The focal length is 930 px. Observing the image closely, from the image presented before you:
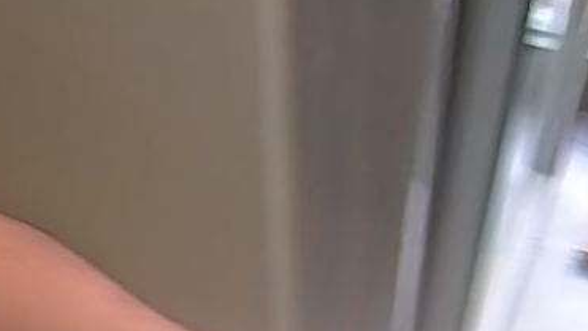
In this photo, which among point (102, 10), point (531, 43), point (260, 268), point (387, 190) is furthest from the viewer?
point (531, 43)

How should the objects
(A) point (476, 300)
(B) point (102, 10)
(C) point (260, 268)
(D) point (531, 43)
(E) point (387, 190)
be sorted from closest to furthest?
1. (B) point (102, 10)
2. (C) point (260, 268)
3. (E) point (387, 190)
4. (A) point (476, 300)
5. (D) point (531, 43)

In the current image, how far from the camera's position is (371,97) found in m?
0.76

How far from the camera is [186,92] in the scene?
0.63 metres

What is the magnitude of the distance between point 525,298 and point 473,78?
737 millimetres

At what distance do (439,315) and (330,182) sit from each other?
0.48 m

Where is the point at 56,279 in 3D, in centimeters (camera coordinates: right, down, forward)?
(-9.9, 4.8, 39.1)

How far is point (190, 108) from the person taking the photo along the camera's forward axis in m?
0.64

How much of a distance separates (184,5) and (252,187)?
15.9cm

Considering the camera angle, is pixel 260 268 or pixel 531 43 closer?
pixel 260 268

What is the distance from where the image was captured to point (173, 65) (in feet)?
2.01

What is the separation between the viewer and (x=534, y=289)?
1555mm

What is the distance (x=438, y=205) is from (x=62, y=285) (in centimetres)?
72.7

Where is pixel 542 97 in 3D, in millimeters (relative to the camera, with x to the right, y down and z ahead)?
(449, -123, 1678)

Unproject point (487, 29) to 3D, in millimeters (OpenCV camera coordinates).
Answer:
(182, -128, 875)

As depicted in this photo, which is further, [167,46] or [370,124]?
[370,124]

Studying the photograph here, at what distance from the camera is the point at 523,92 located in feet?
5.51

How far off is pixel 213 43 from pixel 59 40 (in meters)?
0.11

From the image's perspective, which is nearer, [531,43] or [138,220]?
[138,220]

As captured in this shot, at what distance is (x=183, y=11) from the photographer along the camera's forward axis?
0.58 metres

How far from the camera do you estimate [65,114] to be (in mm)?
662

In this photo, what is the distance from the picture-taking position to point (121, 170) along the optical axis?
685mm

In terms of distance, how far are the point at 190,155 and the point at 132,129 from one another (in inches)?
1.77
